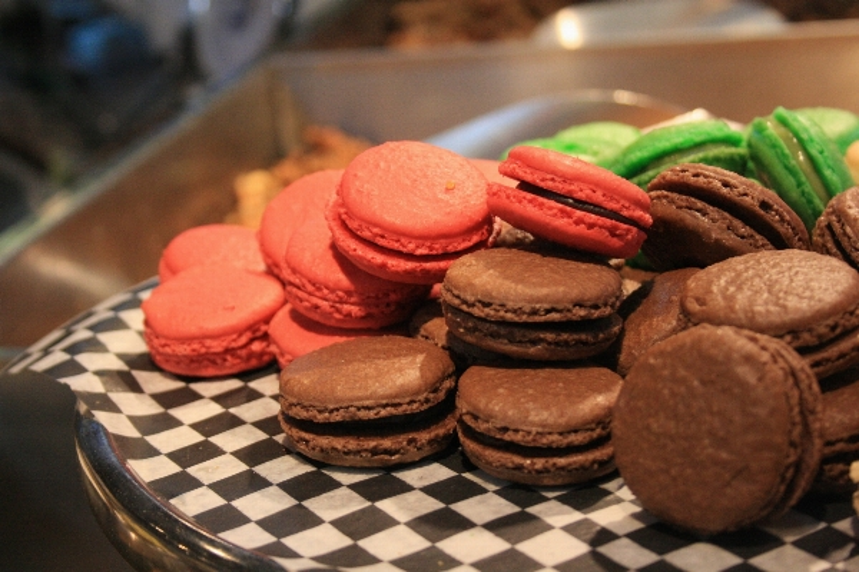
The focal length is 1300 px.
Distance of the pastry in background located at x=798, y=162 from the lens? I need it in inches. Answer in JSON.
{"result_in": 15}

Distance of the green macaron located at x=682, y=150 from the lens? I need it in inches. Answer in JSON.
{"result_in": 16}

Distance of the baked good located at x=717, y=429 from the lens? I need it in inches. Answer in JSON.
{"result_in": 12}

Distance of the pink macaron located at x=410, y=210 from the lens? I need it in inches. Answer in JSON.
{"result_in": 15}

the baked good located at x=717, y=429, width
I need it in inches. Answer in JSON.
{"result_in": 2}

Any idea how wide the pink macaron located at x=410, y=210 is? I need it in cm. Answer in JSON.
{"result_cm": 5}

